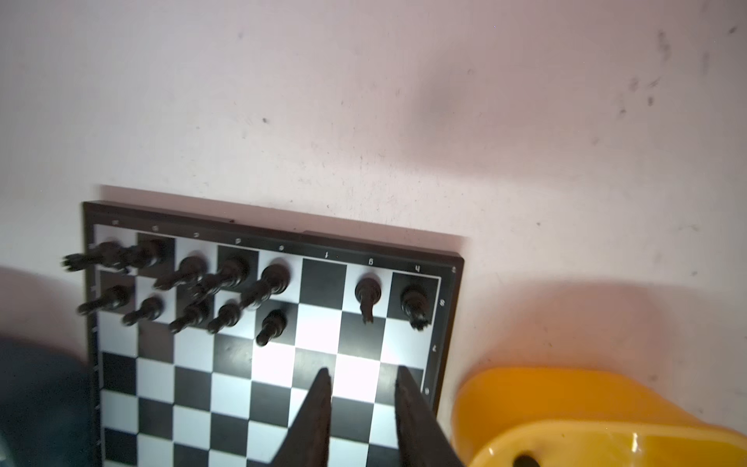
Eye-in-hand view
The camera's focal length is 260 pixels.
(1) To centre the black pawn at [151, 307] in a zoomed-in view, which direction should the image itself be dragged, left or right?
(A) left
(B) right
Solution: B
(2) Where should a highlight box go to cover the black pawn, left or right?
(A) left
(B) right
Solution: A
